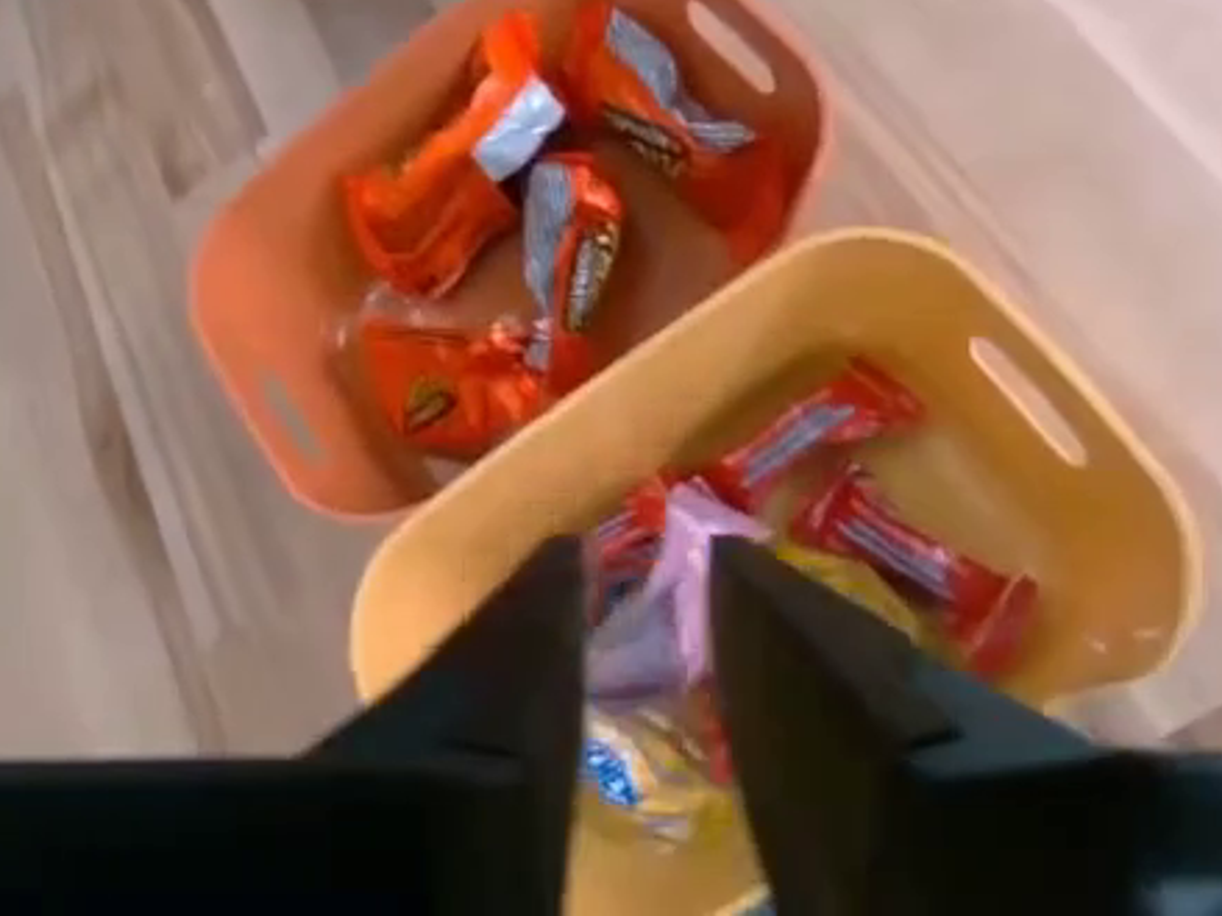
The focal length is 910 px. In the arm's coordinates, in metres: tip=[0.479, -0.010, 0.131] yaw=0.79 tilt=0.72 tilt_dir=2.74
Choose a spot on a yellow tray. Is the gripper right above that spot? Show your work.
Yellow tray: at (1112, 516)
Where the gripper would land: (775, 639)
Error right in the picture: about 0.071 m
Error up in the picture: about 0.019 m
Picture right, in the arm's axes = (cos(yaw), sin(yaw)) = (cos(0.79), sin(0.79)) = (0.704, 0.710)
Picture up, in the arm's axes = (-sin(yaw), cos(yaw)) = (-0.710, 0.704)
Move = error right * picture right + error up * picture up = 0.071 * (0.704, 0.710) + 0.019 * (-0.710, 0.704) = (0.036, 0.064) m
New position = tip + move = (0.479, -0.010) + (0.036, 0.064) = (0.515, 0.054) m
Distance to move = sqrt(0.036^2 + 0.064^2) = 0.073 m
Lined up (within 0.02 m)? 0.073 >= 0.02, so no
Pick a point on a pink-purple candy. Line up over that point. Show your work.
Pink-purple candy: at (652, 583)
Where the gripper would land: (775, 639)
Error right in the picture: about -0.026 m
Error up in the picture: about 0.012 m
Picture right, in the arm's axes = (cos(yaw), sin(yaw)) = (cos(0.79), sin(0.79)) = (0.704, 0.710)
Picture up, in the arm's axes = (-sin(yaw), cos(yaw)) = (-0.710, 0.704)
Move = error right * picture right + error up * picture up = -0.026 * (0.704, 0.710) + 0.012 * (-0.710, 0.704) = (-0.027, -0.010) m
New position = tip + move = (0.479, -0.010) + (-0.027, -0.010) = (0.452, -0.020) m
Distance to move = sqrt((-0.027)^2 + (-0.010)^2) = 0.029 m
Lined up before moving (within 0.02 m)? 0.029 >= 0.02, so no
